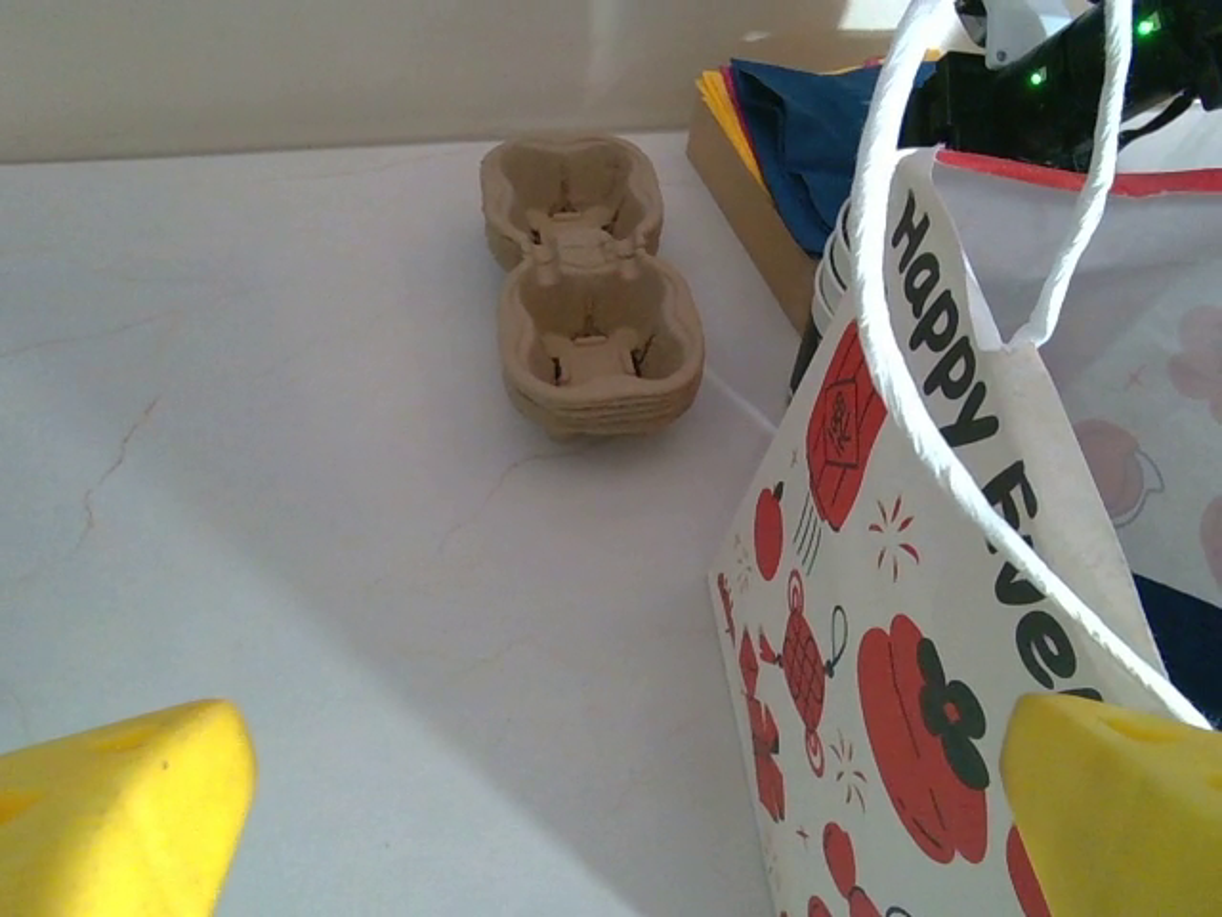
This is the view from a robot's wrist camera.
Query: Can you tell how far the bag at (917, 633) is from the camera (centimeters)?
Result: 17.3 cm
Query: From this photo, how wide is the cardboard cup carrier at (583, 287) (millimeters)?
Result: 99 mm
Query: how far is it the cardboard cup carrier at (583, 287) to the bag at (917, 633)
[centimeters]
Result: 29.5 cm
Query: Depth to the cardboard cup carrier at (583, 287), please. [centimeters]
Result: 42.0 cm
